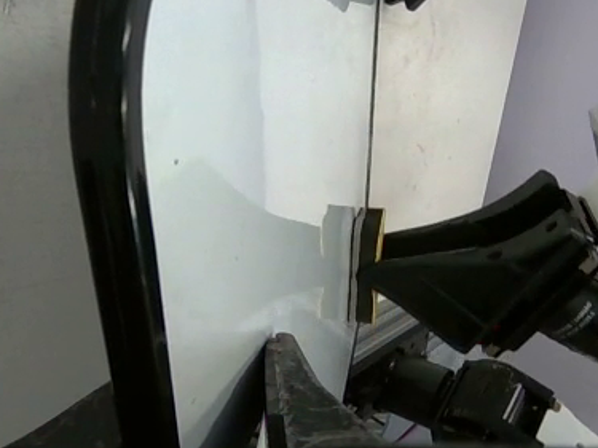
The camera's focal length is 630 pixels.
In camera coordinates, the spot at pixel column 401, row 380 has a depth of 0.60 metres.
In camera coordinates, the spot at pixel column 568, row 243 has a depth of 0.35 metres.
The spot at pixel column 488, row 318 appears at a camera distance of 0.38 metres.
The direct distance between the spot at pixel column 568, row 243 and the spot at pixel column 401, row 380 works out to 0.29 metres.
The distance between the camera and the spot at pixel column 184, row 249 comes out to 0.10 metres.
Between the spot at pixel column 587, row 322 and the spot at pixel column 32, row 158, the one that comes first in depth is the spot at pixel column 32, row 158.
